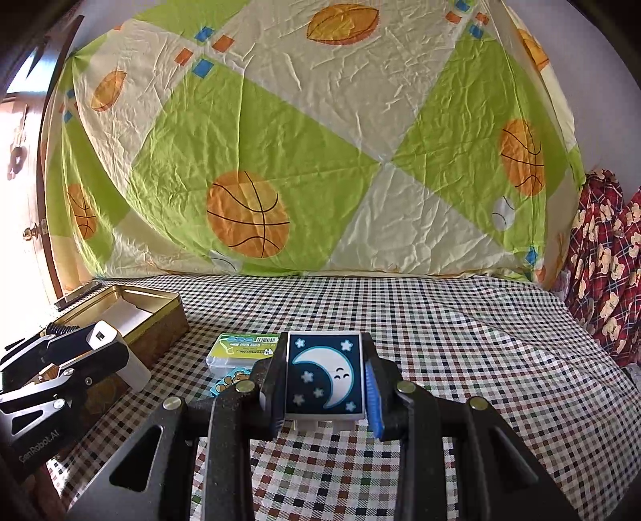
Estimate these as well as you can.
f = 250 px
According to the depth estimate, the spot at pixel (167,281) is 0.46 m from the camera.
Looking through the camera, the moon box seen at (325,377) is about 0.09 m away.
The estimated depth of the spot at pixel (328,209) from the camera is 0.39 m.
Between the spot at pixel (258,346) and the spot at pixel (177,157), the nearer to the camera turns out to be the spot at pixel (258,346).
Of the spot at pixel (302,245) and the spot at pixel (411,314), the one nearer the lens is the spot at pixel (411,314).
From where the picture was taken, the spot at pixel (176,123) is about 0.33 m away.
